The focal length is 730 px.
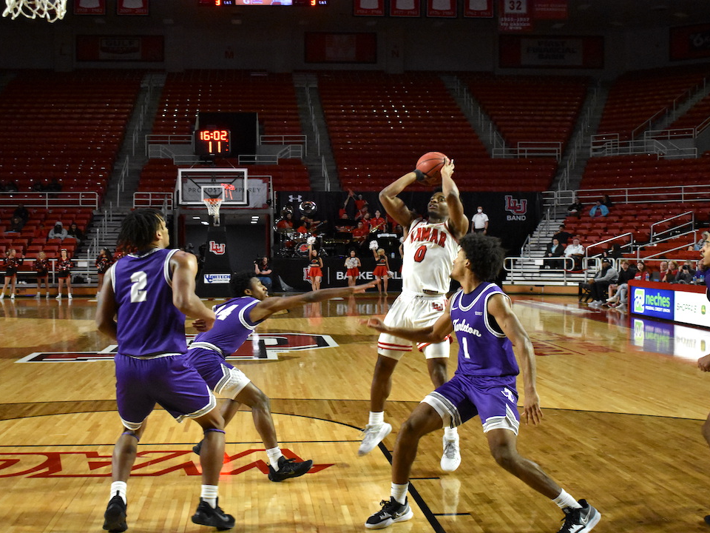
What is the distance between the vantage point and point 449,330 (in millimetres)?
4260

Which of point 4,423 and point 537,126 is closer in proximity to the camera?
point 4,423

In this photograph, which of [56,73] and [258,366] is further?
[56,73]

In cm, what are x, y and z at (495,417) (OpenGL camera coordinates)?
(71, -76, -373)

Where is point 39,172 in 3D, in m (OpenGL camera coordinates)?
(-11.11, 3.30, -25.54)

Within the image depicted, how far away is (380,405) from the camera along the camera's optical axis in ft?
17.9

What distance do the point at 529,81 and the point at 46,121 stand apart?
20.3 m

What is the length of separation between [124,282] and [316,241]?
60.4 ft

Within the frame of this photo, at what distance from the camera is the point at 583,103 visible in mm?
31644

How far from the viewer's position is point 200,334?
16.4 feet

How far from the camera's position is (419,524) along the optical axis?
13.1ft

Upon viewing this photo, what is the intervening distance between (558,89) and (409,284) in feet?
94.3

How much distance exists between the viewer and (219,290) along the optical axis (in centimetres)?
2167

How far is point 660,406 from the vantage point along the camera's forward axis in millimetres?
7041

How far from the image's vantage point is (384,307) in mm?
17215

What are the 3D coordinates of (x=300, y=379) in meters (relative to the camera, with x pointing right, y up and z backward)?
(-0.62, -1.28, -8.34)

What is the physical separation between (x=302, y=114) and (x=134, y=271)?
88.5 feet

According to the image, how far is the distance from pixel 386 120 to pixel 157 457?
2530 cm

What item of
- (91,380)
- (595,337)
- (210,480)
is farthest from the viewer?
(595,337)

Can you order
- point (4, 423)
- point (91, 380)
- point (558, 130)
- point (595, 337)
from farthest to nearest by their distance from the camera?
point (558, 130), point (595, 337), point (91, 380), point (4, 423)

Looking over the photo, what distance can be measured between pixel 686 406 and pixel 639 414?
68 centimetres

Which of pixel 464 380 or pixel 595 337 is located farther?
pixel 595 337

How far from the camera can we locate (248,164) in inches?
1049
